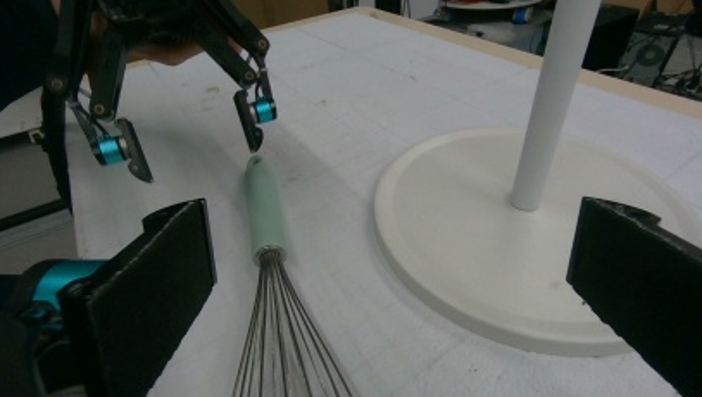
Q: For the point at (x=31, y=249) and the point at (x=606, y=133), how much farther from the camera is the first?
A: 0.876 m
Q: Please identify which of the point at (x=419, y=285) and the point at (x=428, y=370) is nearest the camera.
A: the point at (x=428, y=370)
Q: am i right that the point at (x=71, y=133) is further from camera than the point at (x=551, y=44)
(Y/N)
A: Y
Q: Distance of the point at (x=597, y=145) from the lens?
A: 0.305 m
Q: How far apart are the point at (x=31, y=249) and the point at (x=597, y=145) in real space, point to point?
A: 1.553 m
